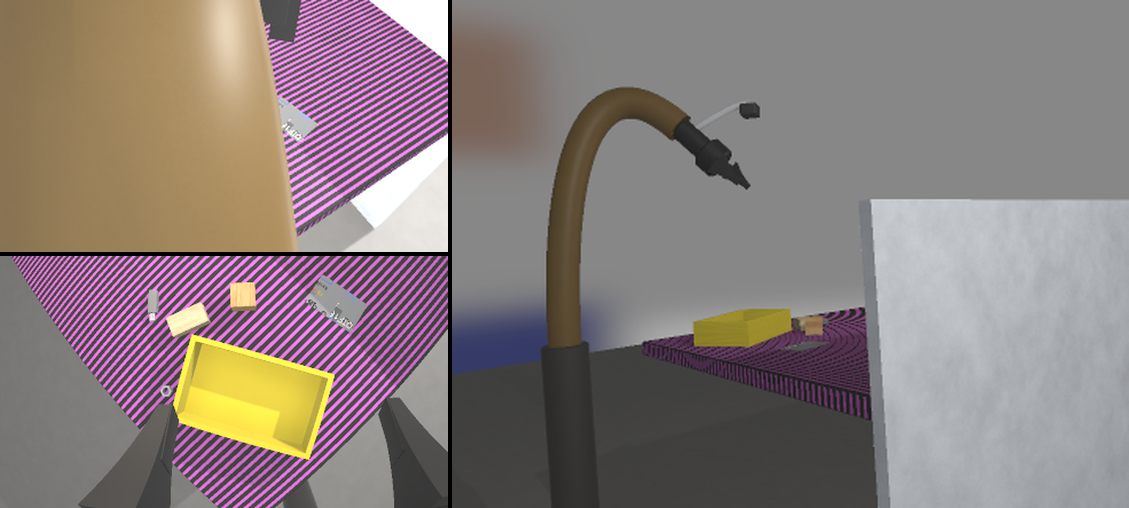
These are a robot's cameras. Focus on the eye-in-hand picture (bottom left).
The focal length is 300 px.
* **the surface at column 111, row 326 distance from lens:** 482 mm
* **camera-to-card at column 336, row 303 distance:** 431 mm
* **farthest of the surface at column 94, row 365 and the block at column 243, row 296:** The surface at column 94, row 365
